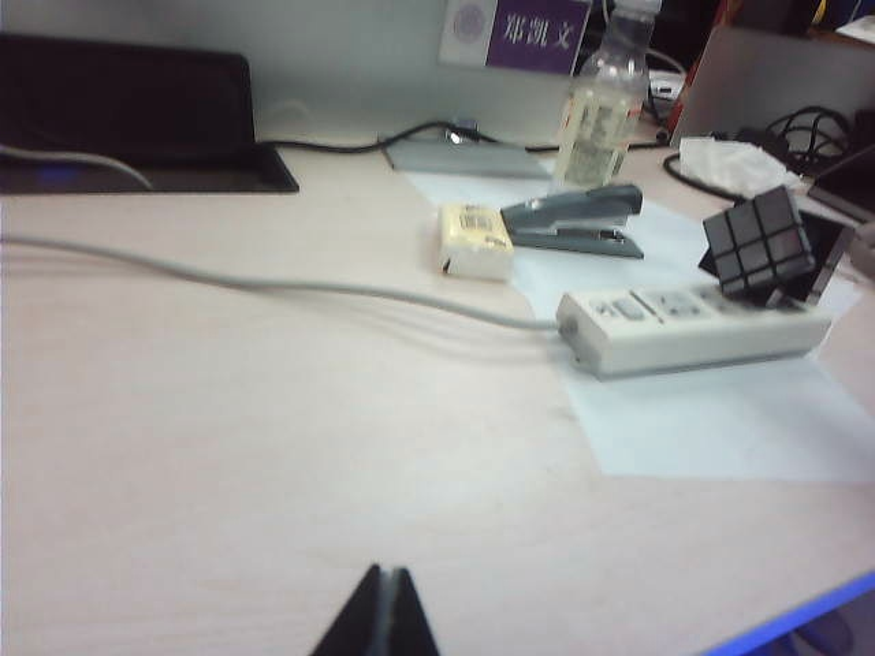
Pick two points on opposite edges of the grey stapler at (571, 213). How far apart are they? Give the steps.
Physical span ≈ 5.0 cm
Edge pixels: (571, 191), (572, 250)
Span in the image = √((572 − 571)² + (250 − 191)²) = 59 px
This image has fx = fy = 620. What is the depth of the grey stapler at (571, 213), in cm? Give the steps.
Distance from the camera = focal length × physical span ÷ span in the image = 620 × 5.0 ÷ 59 = 52.5 cm
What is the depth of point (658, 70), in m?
1.004
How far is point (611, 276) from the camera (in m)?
0.518
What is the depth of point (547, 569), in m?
0.269
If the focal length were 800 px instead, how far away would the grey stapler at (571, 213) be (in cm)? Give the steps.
Distance from the camera = focal length × physical span ÷ span in the image = 800 × 5.0 ÷ 59 = 67.8 cm
